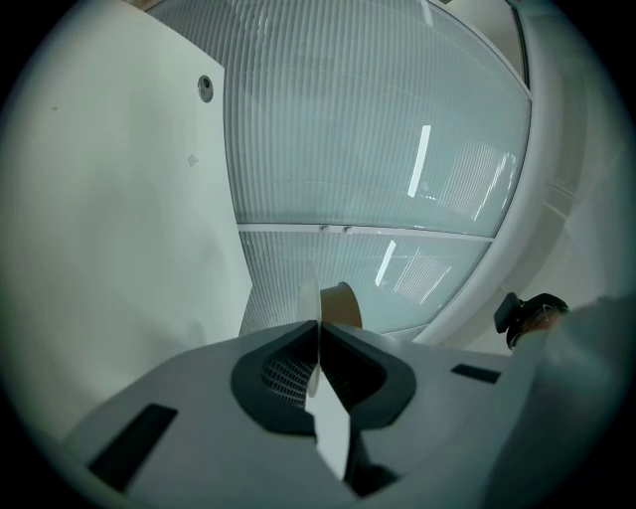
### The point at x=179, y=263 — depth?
Seen from the camera, the point at x=179, y=263 lies at a depth of 8.9 inches.

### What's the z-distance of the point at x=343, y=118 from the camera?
From the look of it, the point at x=343, y=118 is 15.1 inches from the camera.

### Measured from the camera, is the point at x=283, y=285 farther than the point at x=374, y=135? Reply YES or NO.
YES

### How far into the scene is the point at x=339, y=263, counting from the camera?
The point at x=339, y=263 lies at roughly 29.1 inches from the camera.

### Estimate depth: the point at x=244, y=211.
The camera sees the point at x=244, y=211 at a depth of 21.4 inches.

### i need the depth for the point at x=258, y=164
From the viewpoint of this photo, the point at x=258, y=164 is 17.8 inches away.

